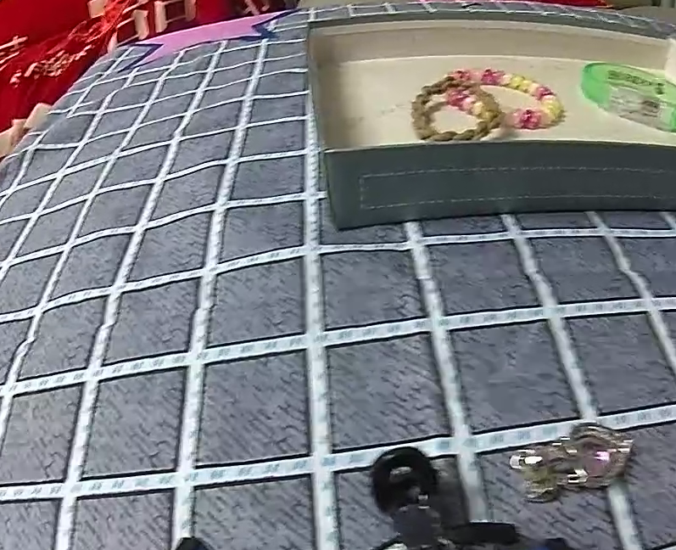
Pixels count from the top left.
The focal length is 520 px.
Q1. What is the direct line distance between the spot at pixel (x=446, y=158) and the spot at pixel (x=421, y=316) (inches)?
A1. roughly 2.4 in

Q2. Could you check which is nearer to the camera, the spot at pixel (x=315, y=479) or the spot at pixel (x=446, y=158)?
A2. the spot at pixel (x=315, y=479)

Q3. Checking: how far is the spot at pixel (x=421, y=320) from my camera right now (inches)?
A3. roughly 6.5 in

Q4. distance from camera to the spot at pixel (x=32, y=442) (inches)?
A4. roughly 5.8 in

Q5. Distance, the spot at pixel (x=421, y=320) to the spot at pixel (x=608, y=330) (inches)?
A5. roughly 2.5 in

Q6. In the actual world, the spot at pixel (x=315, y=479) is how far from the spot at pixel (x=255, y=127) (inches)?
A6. roughly 8.4 in

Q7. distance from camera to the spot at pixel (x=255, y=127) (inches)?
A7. roughly 11.3 in

